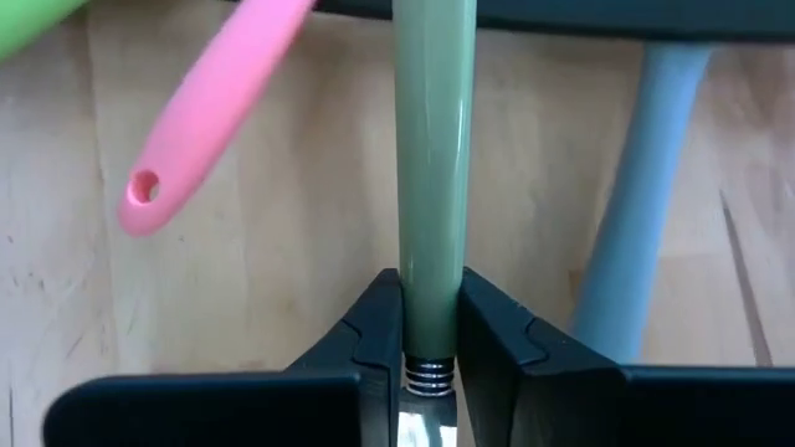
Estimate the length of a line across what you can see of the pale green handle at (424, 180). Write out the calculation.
Real span ≈ 1.4 cm
Edges: (398, 180), (466, 180)
Apparent span = 466 - 398 = 68 px
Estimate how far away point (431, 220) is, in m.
0.083
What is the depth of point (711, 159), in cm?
10.8
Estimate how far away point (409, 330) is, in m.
0.088
